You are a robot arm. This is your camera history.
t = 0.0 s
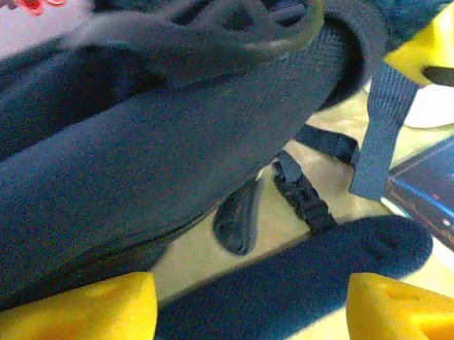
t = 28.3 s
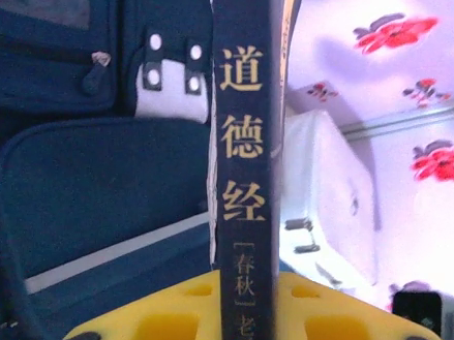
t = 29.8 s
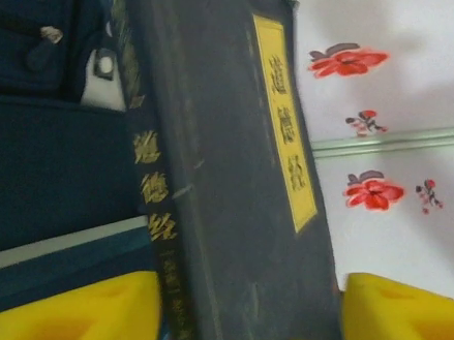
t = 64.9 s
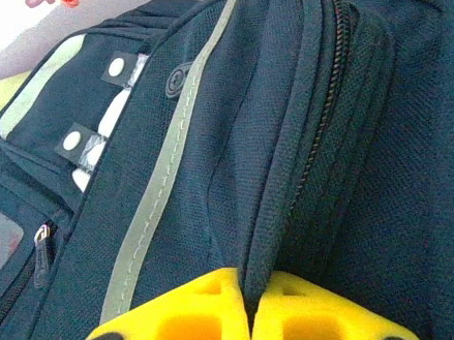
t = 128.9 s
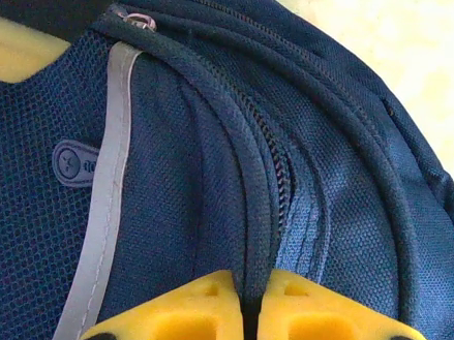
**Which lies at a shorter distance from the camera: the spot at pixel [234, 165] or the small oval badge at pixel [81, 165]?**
spot at pixel [234, 165]

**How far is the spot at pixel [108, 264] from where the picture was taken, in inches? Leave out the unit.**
4

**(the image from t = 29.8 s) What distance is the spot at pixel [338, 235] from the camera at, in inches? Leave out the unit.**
32

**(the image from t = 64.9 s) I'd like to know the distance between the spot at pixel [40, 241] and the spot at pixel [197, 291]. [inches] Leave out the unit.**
9

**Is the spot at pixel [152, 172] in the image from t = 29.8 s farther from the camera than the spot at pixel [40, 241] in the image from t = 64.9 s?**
nope

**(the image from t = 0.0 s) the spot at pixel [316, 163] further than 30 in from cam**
nope

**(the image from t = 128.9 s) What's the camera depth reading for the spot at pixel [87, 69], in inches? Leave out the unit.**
5

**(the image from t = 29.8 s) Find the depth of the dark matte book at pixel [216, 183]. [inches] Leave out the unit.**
4

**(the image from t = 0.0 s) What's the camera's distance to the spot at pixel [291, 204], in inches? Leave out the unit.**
13

